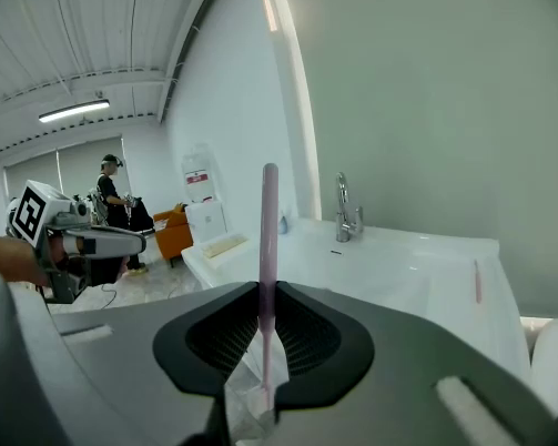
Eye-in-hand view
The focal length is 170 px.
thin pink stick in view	Y
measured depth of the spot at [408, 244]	46.5 centimetres
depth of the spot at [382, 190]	62.2 centimetres
